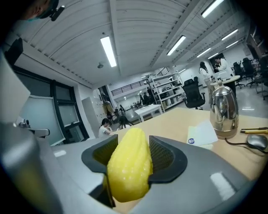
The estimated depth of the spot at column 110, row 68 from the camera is 2.50 m.
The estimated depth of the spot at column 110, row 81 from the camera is 3.31 m.
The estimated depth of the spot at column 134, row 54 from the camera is 2.21 m.
